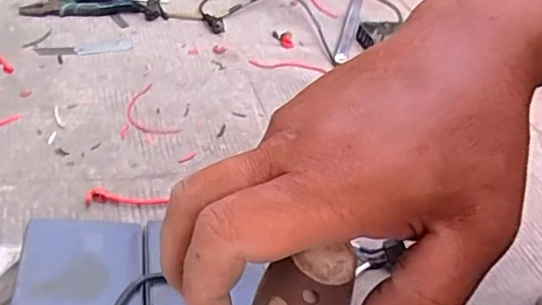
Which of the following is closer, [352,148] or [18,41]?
[352,148]

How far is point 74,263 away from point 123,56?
453 mm

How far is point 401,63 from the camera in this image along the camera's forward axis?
217 mm

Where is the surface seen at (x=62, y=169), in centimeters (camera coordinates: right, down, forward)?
(-24.2, 2.1, 62.0)

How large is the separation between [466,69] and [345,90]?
0.041 meters

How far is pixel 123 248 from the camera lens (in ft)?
1.448

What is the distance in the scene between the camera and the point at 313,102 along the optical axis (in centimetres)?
22.0

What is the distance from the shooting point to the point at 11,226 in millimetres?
549

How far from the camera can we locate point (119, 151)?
66.1cm

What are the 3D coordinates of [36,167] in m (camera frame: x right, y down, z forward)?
(-0.270, 0.019, 0.613)

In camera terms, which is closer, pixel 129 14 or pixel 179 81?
pixel 179 81

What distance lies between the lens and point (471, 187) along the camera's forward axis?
20.0 centimetres

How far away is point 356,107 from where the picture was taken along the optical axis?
0.206 metres

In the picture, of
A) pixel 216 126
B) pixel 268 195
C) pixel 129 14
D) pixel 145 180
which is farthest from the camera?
pixel 129 14

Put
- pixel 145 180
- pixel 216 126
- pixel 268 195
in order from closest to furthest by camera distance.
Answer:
pixel 268 195, pixel 145 180, pixel 216 126

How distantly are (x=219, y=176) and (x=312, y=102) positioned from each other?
4.7 cm

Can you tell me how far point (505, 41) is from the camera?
21.7 centimetres

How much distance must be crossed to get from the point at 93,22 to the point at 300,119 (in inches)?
28.77

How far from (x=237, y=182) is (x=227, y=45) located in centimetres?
70.5

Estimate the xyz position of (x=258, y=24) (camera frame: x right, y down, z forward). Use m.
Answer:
(-0.022, -0.217, 0.943)

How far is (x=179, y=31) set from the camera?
88.2 centimetres

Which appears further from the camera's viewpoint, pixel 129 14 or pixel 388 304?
pixel 129 14

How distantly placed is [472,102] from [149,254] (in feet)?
1.008
